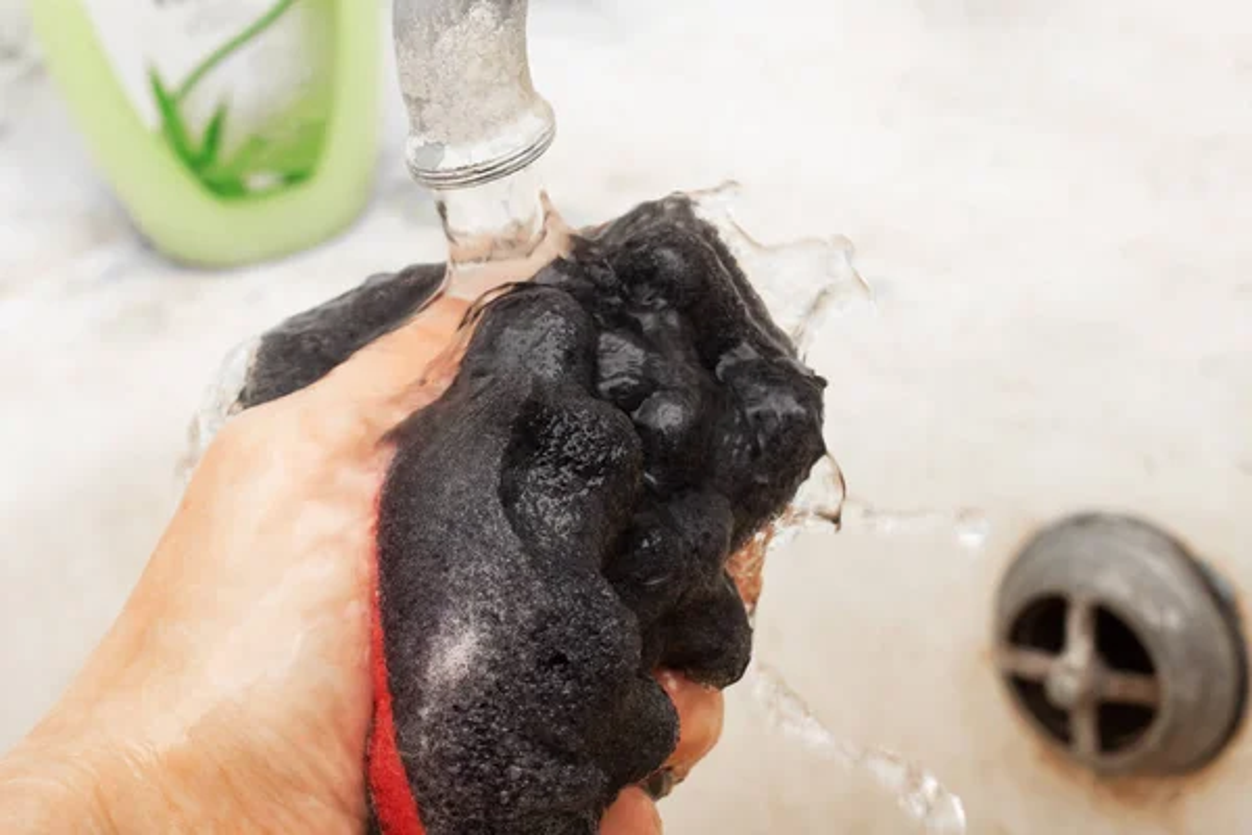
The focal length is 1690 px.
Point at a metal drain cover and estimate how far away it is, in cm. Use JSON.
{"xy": [1121, 648], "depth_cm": 37.5}
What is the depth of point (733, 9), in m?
0.459
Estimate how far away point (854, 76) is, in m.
0.446
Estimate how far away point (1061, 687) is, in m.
0.374
